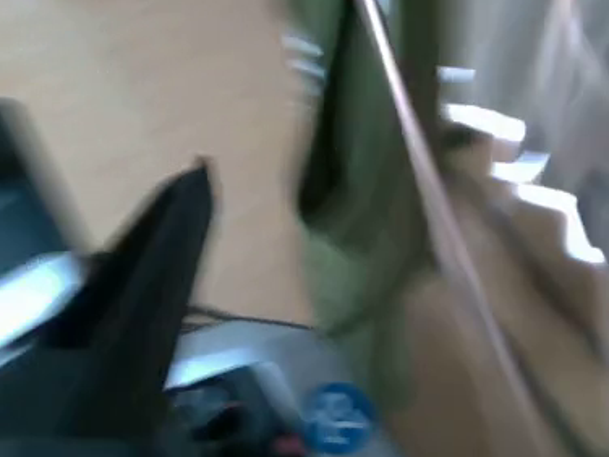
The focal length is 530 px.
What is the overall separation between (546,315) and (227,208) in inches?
28.34

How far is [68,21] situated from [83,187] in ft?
1.877

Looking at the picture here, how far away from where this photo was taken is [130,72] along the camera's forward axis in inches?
56.14

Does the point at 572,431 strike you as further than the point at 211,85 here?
No

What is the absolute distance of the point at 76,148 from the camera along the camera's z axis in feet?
4.382

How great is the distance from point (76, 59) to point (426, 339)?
3.872 feet

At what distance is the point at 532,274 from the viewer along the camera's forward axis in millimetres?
1032

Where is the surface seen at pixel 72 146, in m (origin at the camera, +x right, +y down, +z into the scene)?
(-0.566, -0.202, 1.340)

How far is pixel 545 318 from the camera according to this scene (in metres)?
0.991

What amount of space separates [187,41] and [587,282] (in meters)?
1.173

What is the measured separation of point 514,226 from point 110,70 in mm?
1105

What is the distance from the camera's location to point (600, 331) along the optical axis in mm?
960

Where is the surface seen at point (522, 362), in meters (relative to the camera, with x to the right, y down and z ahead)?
(0.415, 0.255, 0.968)

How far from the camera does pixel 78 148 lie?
1.335 m

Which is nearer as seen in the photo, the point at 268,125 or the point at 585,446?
the point at 585,446

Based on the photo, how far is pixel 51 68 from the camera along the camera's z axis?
4.789 feet

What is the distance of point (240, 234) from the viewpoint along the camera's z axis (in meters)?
1.180

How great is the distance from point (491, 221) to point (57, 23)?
131.4 centimetres

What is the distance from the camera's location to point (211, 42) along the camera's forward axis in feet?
4.717

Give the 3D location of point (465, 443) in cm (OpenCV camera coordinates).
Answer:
(29.1, 38.7, 93.0)

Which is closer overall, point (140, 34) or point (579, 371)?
point (579, 371)
